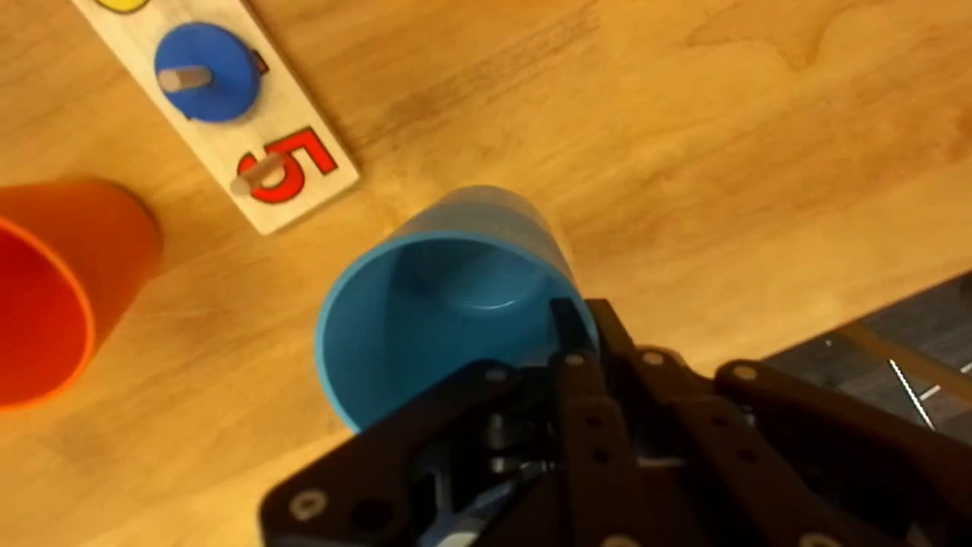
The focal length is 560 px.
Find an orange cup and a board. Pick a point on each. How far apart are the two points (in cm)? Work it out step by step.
Orange cup: pixel (91, 258), depth ≈ 20.1 cm
Board: pixel (236, 137), depth ≈ 24.0 cm
Difference across the image ≈ 6.4 cm
Depth difference = 24.0 - 20.1 = 3.9 cm
Total distance = sqrt(difference across the image^2 + depth difference^2) = sqrt(6.4^2 + 3.9^2) = 7.5 cm
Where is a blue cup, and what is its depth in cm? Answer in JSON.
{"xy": [449, 304], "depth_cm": 22.3}
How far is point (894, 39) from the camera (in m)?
0.266
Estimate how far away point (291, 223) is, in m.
0.270
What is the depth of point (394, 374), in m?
0.176
